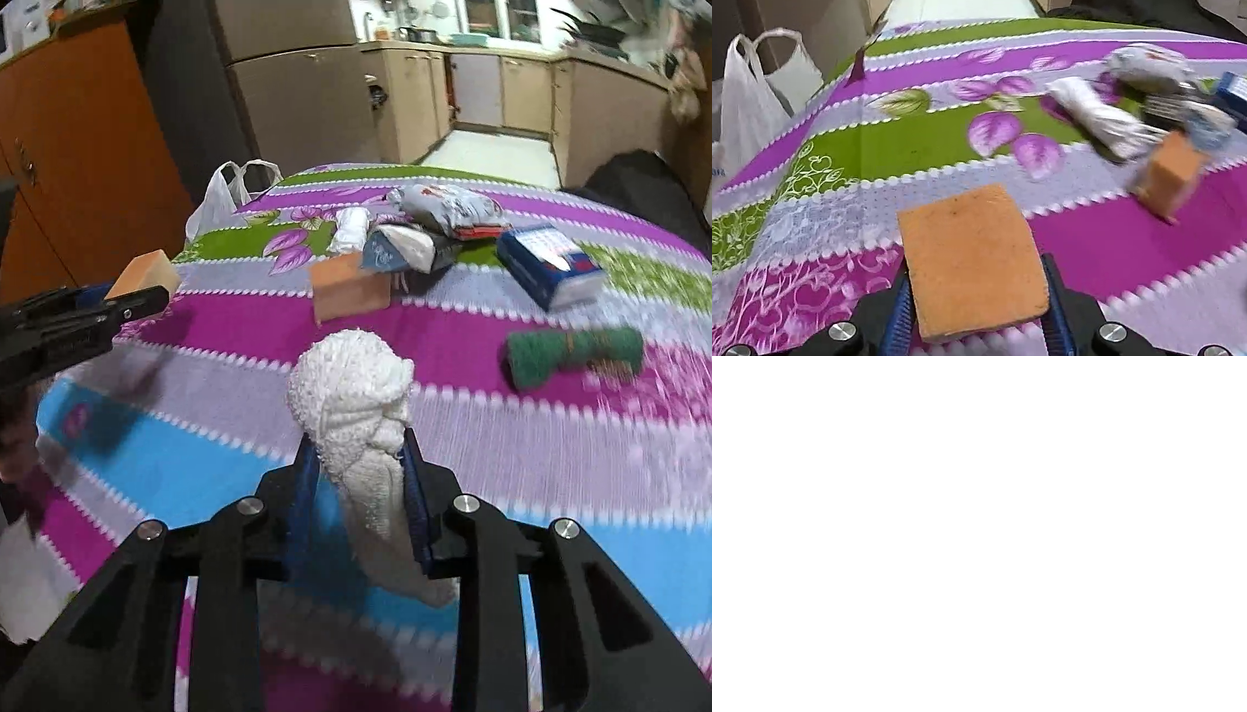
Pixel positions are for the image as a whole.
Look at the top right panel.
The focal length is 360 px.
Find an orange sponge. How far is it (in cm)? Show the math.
Position in the image: (970, 261)
Edge pixels: (909, 276), (1037, 248)
Size in pixels = √((1037 - 909)² + (276 - 248)²) = 131 px
Actual size ≈ 3.9 cm
Distance = focal length · actual size / size in pixels = 360 · 3.9 / 131 = 10.7 cm
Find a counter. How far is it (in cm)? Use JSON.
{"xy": [1154, 257], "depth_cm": 17.7}
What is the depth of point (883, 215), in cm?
20.6
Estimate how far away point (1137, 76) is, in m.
0.259
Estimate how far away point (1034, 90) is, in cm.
29.3
